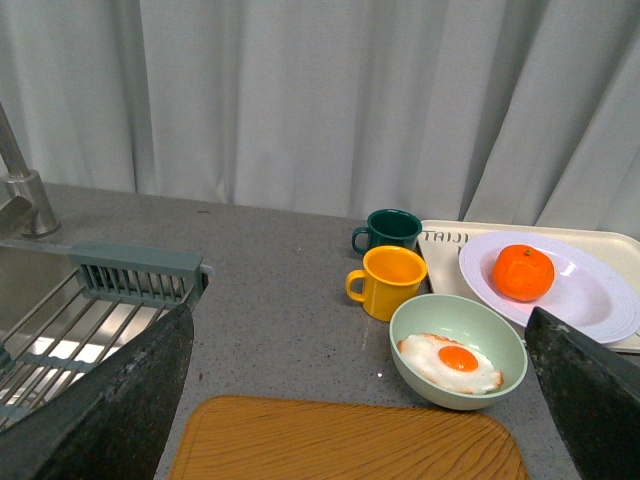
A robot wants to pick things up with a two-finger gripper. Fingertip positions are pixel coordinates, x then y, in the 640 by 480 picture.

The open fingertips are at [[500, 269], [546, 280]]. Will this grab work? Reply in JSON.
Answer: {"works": false, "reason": "too_narrow"}

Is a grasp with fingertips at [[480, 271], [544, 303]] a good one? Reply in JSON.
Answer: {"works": false, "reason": "slips"}

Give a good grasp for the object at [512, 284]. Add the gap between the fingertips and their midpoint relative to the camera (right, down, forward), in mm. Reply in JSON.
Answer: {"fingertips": [[488, 262], [558, 287]], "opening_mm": 90, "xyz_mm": [274, 39, 534]}

